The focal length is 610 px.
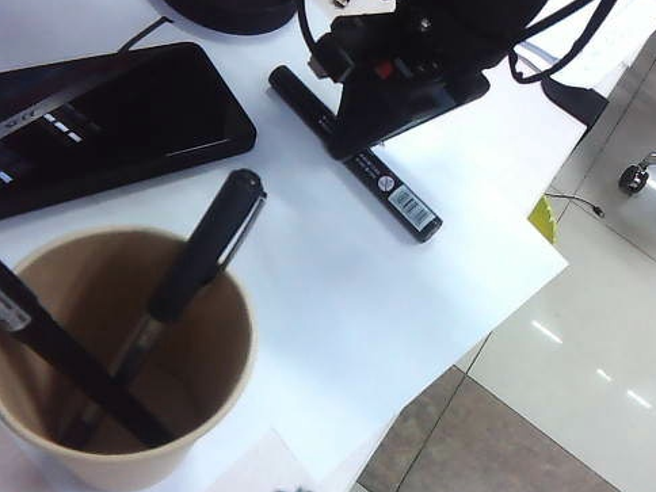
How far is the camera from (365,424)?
11.15 inches

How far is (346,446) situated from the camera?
275 mm

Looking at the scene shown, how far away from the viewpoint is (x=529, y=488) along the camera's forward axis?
1.079 m

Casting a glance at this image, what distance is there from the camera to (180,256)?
18.8 cm

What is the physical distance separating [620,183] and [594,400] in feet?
2.114

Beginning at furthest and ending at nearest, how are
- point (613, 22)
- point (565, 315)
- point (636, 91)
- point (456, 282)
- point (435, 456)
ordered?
point (636, 91) → point (565, 315) → point (435, 456) → point (613, 22) → point (456, 282)

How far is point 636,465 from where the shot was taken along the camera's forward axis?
116.1cm

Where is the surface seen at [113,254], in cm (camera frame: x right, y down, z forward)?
(-7.0, 0.3, 20.6)

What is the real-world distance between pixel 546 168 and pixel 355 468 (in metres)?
0.247

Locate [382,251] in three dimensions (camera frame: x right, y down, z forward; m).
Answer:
(0.031, 0.003, 0.340)

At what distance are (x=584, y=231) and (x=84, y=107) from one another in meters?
1.363

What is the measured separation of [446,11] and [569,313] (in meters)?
1.182

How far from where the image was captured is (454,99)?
0.320 meters

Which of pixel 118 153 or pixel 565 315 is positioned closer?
pixel 118 153

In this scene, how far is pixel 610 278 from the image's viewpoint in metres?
1.406

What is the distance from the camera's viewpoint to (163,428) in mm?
233

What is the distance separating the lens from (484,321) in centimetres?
33.2

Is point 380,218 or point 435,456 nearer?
point 380,218

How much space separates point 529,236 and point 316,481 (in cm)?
20.1

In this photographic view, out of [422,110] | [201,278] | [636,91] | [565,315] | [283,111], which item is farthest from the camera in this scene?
[636,91]

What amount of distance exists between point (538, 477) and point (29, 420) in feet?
3.556

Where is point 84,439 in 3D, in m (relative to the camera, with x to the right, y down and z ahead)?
(-0.092, 0.074, 0.238)

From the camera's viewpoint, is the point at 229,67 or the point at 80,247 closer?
the point at 80,247
